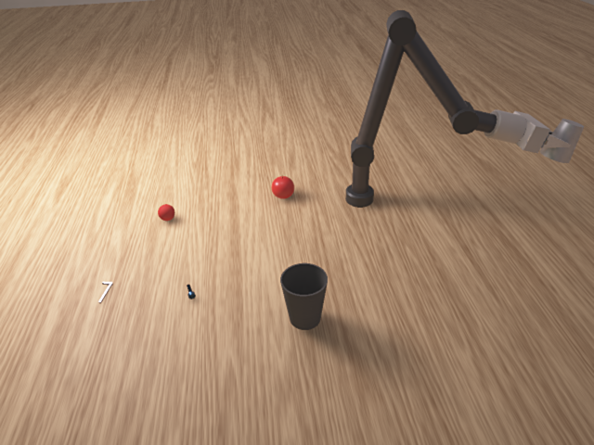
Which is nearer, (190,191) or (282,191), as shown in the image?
(282,191)

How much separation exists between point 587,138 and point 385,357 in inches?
43.86

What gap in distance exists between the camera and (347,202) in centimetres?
123.0

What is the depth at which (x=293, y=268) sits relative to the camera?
893mm

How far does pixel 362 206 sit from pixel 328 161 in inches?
10.20

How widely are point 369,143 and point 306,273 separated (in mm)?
393

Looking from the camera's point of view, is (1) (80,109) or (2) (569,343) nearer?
(2) (569,343)

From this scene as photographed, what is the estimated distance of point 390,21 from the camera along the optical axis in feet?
3.166

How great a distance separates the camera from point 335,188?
4.251ft

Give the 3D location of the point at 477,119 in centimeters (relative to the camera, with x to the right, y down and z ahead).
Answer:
(39.5, -22.6, 102.7)

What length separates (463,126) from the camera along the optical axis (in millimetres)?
1039

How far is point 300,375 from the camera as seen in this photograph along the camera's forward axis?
32.24 inches

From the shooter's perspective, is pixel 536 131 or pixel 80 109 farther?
pixel 80 109

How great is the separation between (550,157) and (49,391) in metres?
1.146

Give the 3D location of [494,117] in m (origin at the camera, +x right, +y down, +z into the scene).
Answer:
(0.441, -0.236, 1.050)

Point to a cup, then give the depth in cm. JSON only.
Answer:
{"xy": [567, 135], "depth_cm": 106.8}

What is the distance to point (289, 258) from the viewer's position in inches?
42.08

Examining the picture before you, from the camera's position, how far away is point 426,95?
1.806 m
